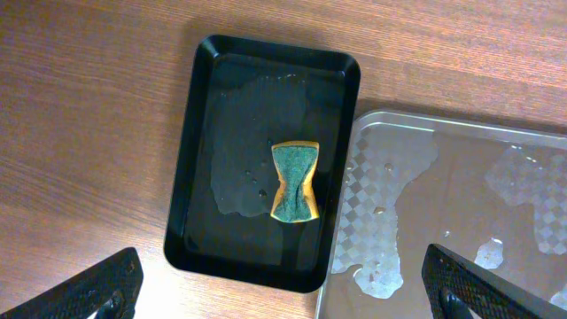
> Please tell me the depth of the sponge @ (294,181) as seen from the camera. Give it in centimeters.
about 33.0 cm
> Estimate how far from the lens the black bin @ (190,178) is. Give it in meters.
about 0.357 m
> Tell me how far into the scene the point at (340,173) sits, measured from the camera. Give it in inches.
about 13.3 in
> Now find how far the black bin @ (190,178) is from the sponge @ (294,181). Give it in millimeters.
about 131 mm
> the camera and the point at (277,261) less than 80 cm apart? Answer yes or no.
yes
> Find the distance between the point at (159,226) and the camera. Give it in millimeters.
about 366 mm
